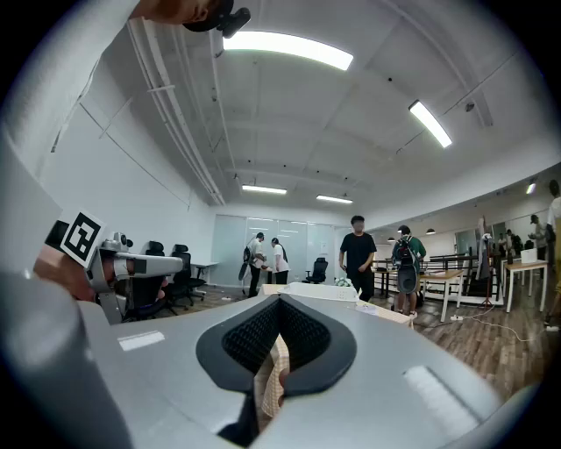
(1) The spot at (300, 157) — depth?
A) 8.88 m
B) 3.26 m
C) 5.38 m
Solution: B
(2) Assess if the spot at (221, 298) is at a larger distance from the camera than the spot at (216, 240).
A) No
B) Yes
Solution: A
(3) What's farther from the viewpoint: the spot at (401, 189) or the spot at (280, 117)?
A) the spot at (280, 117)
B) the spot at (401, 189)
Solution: B
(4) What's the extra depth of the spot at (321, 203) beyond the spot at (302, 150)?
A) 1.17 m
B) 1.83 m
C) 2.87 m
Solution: B
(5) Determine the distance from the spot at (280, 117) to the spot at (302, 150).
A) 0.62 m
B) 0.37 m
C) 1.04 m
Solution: C
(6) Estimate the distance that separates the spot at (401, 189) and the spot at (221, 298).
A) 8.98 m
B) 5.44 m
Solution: B
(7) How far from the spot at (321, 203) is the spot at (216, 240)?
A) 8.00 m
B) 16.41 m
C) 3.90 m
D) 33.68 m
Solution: C
